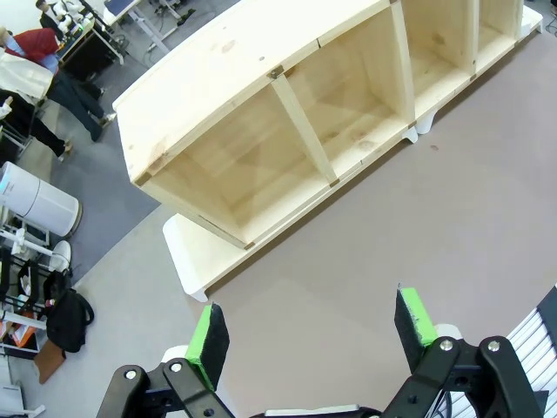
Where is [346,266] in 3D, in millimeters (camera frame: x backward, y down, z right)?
(-549, 95, 122)

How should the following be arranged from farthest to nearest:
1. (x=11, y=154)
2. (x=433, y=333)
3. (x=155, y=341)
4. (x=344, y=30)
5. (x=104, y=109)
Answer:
(x=11, y=154)
(x=104, y=109)
(x=155, y=341)
(x=344, y=30)
(x=433, y=333)

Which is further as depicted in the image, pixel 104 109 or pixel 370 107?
pixel 104 109

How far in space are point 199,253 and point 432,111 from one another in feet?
1.76

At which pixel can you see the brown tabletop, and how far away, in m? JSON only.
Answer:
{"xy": [365, 226], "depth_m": 0.562}

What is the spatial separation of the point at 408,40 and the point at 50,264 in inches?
118.69

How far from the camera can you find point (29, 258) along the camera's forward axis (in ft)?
7.07

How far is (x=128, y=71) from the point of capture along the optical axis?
10.555 feet

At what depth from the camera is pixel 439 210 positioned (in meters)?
0.52

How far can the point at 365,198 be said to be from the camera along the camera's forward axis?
58.3 cm

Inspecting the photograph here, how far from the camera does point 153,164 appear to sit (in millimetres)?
337

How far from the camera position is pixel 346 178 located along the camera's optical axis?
55.5 cm

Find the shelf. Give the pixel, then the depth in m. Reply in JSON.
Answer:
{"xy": [253, 61], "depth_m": 0.334}

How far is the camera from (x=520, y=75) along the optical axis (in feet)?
1.74

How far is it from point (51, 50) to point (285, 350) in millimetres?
3094

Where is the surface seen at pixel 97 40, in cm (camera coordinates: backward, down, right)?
(-324.5, -229.1, -238.8)

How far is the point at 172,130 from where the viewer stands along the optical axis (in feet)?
1.12

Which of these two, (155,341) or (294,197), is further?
(155,341)

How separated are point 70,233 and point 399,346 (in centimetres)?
294.0
